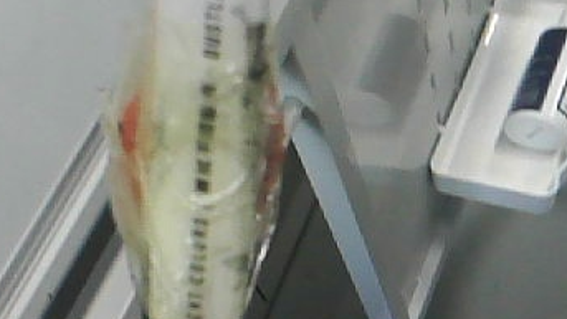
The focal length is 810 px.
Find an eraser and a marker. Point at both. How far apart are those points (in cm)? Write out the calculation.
Eraser: at (524, 86), depth ≈ 57.3 cm
Marker: at (199, 169), depth ≈ 8.7 cm
Difference in the image plane ≈ 24.5 cm
Depth difference = 57.3 - 8.7 = 48.6 cm
Straight-line distance = sqrt(difference in the image plane^2 + depth difference^2) = sqrt(24.5^2 + 48.6^2) = 54.4 cm
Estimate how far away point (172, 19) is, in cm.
8.3
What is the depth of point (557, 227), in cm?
97.9
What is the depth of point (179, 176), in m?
0.088
